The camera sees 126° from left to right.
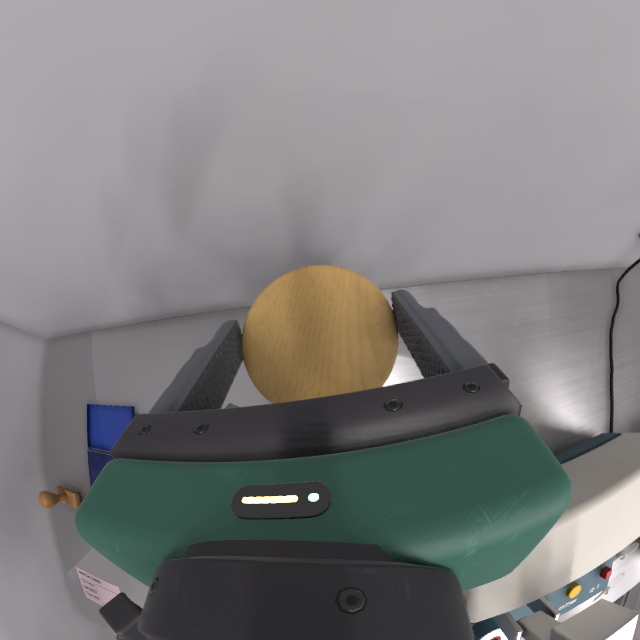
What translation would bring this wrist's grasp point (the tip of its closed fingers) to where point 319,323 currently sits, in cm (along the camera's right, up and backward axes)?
(0.2, 0.0, 0.6)

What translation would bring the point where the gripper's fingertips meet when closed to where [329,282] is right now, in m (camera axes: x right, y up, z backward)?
(0.009, 0.026, -0.001)

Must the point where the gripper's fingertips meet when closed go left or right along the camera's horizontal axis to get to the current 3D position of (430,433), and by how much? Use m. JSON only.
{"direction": "right", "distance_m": 0.027}

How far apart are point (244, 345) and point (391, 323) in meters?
0.093

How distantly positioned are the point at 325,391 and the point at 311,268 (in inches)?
3.17

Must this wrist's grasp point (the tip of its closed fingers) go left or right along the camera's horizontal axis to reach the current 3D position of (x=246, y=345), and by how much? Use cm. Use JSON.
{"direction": "left", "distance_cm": 4.4}

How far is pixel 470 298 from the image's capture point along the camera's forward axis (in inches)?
13.24

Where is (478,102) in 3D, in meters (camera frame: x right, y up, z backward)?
(0.089, 0.123, -0.115)

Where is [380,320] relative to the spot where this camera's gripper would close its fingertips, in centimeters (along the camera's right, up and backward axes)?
(4.0, 0.1, 1.0)

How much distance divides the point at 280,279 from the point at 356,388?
8.6cm

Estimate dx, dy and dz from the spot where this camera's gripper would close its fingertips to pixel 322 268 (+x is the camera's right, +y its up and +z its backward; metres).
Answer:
(0.004, 0.036, -0.005)

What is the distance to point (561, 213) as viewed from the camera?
0.206 metres

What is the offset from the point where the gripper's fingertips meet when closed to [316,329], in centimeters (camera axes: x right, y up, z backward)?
(0.0, -0.4, 0.7)

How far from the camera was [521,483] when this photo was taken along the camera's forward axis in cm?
3.6

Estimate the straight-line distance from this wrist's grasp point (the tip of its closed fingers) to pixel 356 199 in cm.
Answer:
9.6

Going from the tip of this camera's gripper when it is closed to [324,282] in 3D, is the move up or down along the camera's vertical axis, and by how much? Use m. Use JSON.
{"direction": "up", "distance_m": 0.026}

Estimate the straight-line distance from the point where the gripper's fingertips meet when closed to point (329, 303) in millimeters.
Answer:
15

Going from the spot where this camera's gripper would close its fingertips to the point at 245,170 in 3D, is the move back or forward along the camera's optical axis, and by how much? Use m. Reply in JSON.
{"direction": "back", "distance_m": 0.023}

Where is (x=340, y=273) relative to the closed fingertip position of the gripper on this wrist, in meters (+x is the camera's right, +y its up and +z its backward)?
(0.016, 0.032, -0.002)

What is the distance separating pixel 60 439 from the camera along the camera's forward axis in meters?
0.345
